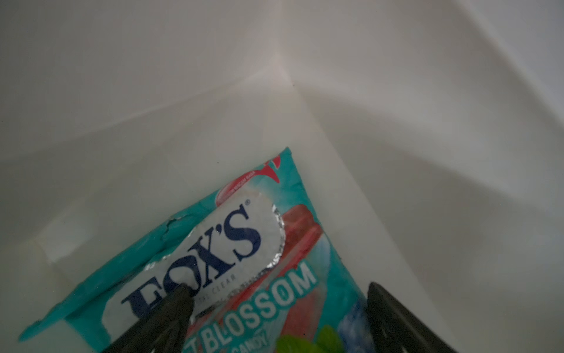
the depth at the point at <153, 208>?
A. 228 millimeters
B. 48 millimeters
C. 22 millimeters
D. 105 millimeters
D.
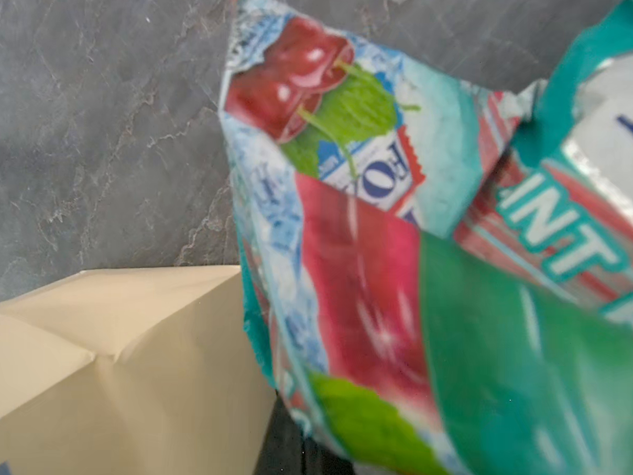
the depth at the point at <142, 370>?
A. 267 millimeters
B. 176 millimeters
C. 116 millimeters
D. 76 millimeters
C.
